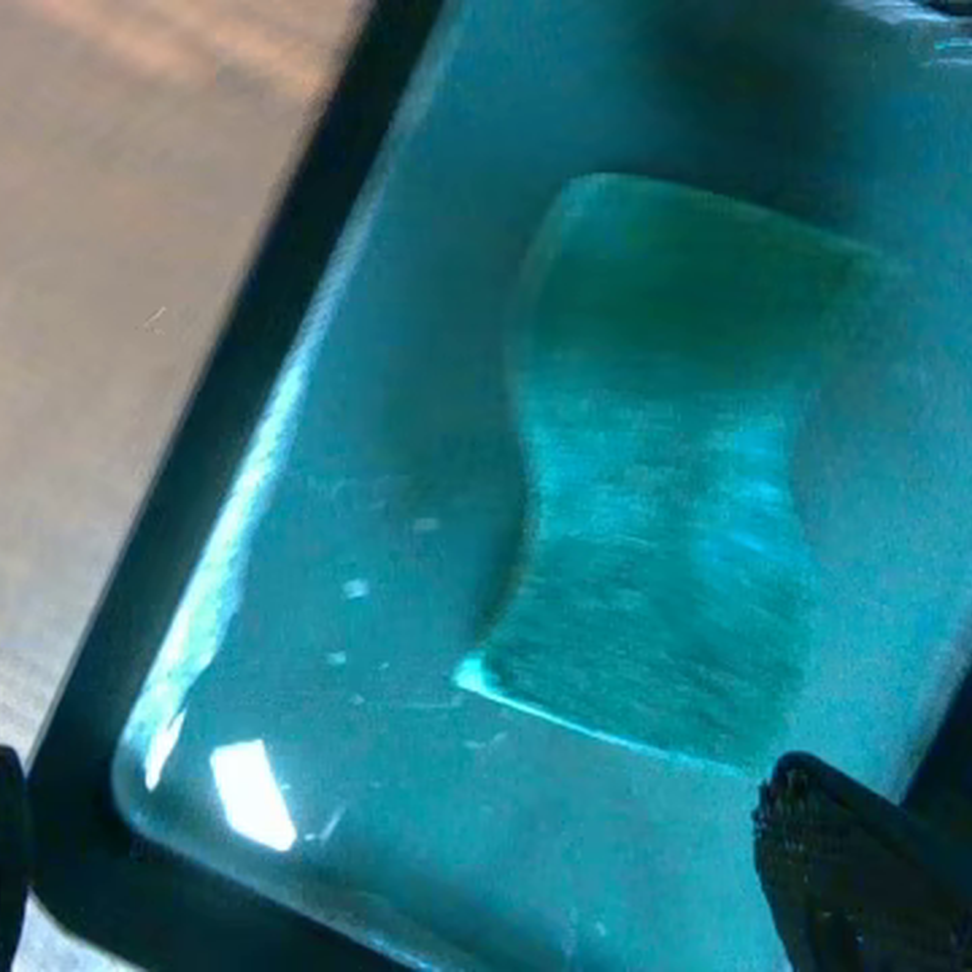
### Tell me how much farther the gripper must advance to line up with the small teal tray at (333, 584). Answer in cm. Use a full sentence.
Measured along the approach axis, the fingertips are short of the small teal tray at (333, 584) by 11.1 cm.

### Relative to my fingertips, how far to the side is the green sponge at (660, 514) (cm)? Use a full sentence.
Lining my fingers up with the green sponge at (660, 514) takes a sideways move of 5.5 cm to the right.

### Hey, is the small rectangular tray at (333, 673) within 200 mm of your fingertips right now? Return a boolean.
True

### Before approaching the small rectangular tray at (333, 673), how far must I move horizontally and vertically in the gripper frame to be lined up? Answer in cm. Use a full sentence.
In the end effector's frame, pointing the fingers straight at the small rectangular tray at (333, 673) calls for a shift of 1.5 cm to the left and 6.3 cm down.

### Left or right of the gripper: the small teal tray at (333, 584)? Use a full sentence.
With respect to the fingers, the small teal tray at (333, 584) is located on the left.

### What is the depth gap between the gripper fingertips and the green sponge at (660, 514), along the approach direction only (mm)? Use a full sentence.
The approach-axis offset between the TCP and the green sponge at (660, 514) is 88 mm.

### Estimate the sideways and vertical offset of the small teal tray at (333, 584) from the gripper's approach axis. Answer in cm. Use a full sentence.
The alignment correction needed for the small teal tray at (333, 584) in the gripper's frame is 1.4 cm to the left and 4.3 cm down.

